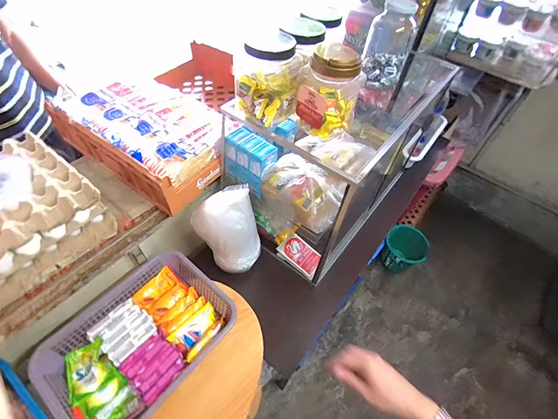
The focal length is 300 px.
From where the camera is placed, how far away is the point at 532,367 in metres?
1.45

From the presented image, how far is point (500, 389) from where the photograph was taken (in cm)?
140.0

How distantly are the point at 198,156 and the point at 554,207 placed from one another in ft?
7.13

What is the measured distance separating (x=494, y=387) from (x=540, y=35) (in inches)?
66.89

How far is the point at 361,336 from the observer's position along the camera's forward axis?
144.8 cm

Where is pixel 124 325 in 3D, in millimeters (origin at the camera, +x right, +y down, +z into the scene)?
(-335, 252, 655)

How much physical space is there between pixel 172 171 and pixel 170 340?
1.210ft

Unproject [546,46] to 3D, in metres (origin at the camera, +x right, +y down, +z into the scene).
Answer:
(1.351, -0.825, 1.496)

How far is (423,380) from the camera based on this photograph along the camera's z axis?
1374 millimetres

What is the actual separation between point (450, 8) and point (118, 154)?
4.260ft

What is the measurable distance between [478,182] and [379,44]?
1.74m

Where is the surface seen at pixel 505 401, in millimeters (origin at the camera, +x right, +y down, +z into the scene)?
(1050, 887, 1380)

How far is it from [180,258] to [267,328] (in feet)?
1.07

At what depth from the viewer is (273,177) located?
68.5 cm

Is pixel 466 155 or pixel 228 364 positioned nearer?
pixel 228 364

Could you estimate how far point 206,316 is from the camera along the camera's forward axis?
68.3cm

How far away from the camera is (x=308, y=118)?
0.56 m

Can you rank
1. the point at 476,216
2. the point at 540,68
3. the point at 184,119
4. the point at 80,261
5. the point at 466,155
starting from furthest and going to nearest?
the point at 476,216
the point at 466,155
the point at 540,68
the point at 184,119
the point at 80,261

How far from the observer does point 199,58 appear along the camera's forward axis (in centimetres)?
112.5

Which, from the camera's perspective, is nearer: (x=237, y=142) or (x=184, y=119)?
(x=237, y=142)

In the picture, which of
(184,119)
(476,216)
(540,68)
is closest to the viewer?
(184,119)

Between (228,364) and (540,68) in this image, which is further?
(540,68)

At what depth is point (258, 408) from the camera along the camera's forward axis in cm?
124.5
